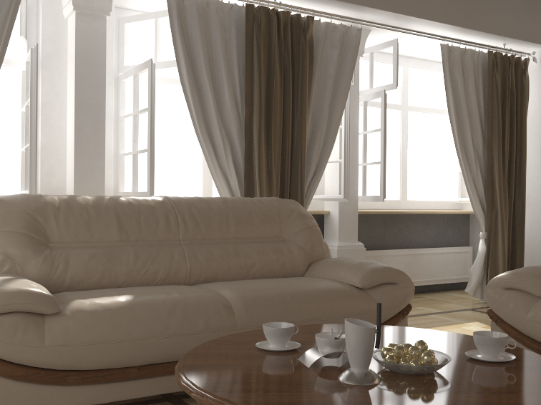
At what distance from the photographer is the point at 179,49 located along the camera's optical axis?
4.06m

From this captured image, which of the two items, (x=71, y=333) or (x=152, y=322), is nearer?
(x=71, y=333)

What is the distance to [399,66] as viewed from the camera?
20.1ft

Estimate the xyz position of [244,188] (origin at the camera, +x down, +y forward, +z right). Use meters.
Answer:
(-0.09, 4.24, -0.17)

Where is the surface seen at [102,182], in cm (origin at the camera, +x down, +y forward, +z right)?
(-13, 418, -110)

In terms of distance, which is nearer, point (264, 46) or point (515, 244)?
point (264, 46)

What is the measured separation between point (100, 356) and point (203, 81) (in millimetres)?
2228

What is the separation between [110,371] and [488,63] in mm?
4303

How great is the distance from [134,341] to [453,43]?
431 cm

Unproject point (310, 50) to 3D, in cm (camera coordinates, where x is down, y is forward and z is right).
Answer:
(-108, 451, 29)

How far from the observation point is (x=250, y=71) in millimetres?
4259

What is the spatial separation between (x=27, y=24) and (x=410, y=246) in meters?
3.84

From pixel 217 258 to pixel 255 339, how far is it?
42.9 inches

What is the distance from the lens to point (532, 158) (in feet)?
19.2

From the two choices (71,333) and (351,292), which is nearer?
(71,333)

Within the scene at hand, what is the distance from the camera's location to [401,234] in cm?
600

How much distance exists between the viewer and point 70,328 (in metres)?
2.37

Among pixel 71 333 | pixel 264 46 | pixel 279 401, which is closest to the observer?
pixel 279 401

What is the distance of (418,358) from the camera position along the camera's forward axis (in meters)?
1.76

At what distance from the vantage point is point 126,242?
3094 millimetres

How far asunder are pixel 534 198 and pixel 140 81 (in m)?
3.67

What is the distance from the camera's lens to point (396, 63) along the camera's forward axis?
5195 mm

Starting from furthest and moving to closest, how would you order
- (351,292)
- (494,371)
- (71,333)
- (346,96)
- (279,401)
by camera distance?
1. (346,96)
2. (351,292)
3. (71,333)
4. (494,371)
5. (279,401)
